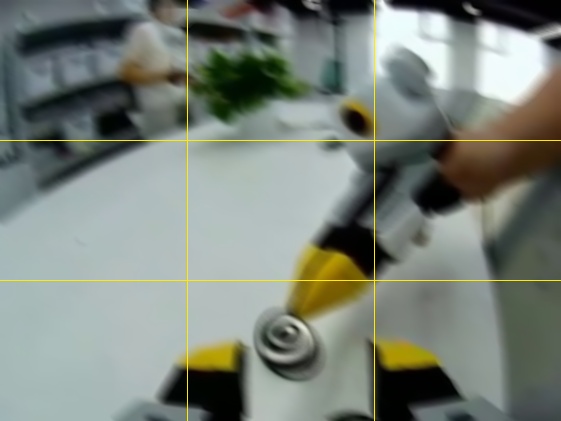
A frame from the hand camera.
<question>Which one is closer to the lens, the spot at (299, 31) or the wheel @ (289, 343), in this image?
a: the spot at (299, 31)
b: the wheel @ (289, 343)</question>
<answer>b</answer>
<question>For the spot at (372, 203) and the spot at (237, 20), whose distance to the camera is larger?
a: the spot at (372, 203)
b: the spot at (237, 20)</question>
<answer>b</answer>
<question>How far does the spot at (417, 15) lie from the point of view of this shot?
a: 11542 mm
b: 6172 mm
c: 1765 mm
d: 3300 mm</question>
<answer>d</answer>
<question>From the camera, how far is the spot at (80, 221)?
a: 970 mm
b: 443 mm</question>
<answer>b</answer>
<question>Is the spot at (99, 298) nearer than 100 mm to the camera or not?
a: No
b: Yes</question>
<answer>a</answer>
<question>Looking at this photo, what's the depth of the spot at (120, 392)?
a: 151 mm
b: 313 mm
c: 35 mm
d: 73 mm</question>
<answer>a</answer>
